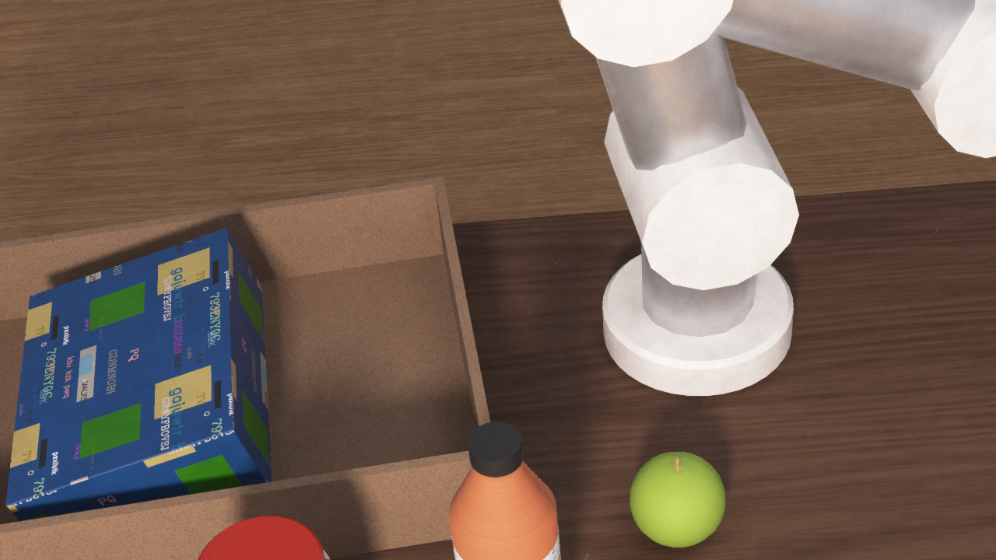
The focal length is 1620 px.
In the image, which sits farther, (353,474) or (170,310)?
(170,310)

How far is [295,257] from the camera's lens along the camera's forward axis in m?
1.292

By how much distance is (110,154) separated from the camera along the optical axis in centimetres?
288.2

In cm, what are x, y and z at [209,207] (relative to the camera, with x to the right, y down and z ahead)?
(-48.8, -12.3, 274.5)

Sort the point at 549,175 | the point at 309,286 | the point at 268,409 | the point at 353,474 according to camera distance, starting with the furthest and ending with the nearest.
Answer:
the point at 549,175
the point at 309,286
the point at 268,409
the point at 353,474

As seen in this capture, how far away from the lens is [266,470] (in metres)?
1.086

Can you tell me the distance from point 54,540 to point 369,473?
20.6cm

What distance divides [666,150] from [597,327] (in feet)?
0.714

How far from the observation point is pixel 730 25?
1012 millimetres

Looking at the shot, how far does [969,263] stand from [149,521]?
65.1cm

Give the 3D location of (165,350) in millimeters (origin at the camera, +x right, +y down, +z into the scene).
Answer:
(-230, 49, 1120)

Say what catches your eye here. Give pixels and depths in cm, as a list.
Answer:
- box (143, 384): 110.1 cm

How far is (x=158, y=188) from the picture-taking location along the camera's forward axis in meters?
2.796

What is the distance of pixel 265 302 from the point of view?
128.4 cm

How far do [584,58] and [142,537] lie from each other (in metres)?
2.068

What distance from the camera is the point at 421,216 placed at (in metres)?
1.283

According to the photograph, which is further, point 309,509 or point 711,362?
point 711,362

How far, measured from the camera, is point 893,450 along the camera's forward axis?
1.122 metres
